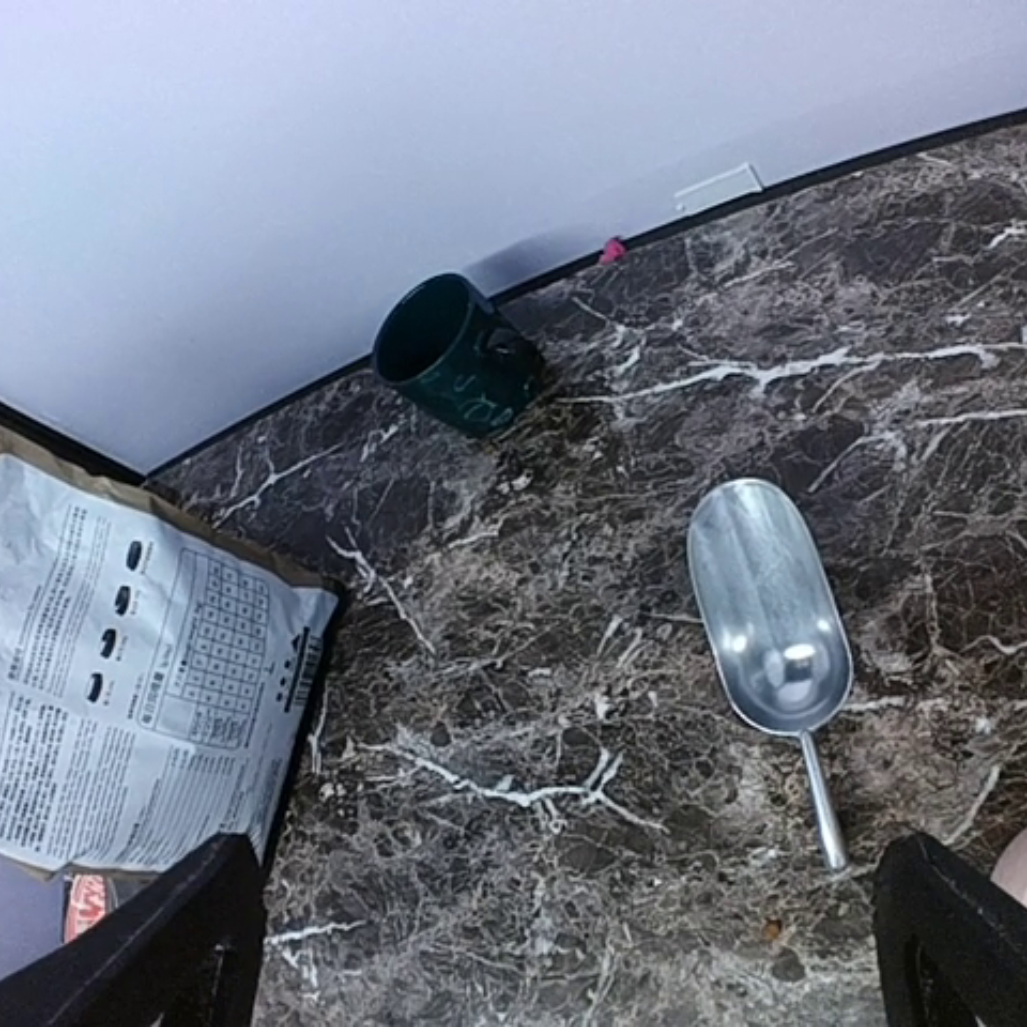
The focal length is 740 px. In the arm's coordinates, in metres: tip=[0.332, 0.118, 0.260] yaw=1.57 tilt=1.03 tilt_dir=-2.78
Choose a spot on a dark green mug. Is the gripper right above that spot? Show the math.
Dark green mug: pixel (465, 362)
Where the gripper would land: (863, 854)
Offset right in the picture ≈ -0.183 m
Offset up in the picture ≈ 0.298 m
Picture right, in the arm's axes = (cos(yaw), sin(yaw)) = (cos(1.57), sin(1.57)) = (0.001, 1.000)
Picture up, in the arm's axes = (-sin(yaw), cos(yaw)) = (-1.000, 0.001)
Move = offset right * picture right + offset up * picture up = -0.183 * (0.001, 1.000) + 0.298 * (-1.000, 0.001) = (-0.298, -0.183) m
New position = tip + move = (0.332, 0.118) + (-0.298, -0.183) = (0.034, -0.065) m
Distance to move = sqrt((-0.298)^2 + (-0.183)^2) = 0.350 m
Lined up (within 0.02 m)? 0.350 >= 0.02, so no
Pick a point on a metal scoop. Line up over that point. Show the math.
Metal scoop: pixel (760, 583)
Where the gripper would land: (863, 854)
Offset right in the picture ≈ -0.023 m
Offset up in the picture ≈ 0.120 m
Picture right, in the arm's axes = (cos(yaw), sin(yaw)) = (cos(1.57), sin(1.57)) = (0.001, 1.000)
Picture up, in the arm's axes = (-sin(yaw), cos(yaw)) = (-1.000, 0.001)
Move = offset right * picture right + offset up * picture up = -0.023 * (0.001, 1.000) + 0.120 * (-1.000, 0.001) = (-0.120, -0.023) m
New position = tip + move = (0.332, 0.118) + (-0.120, -0.023) = (0.212, 0.095) m
Distance to move = sqrt((-0.120)^2 + (-0.023)^2) = 0.122 m
Lined up before moving (within 0.02 m)? 0.122 >= 0.02, so no
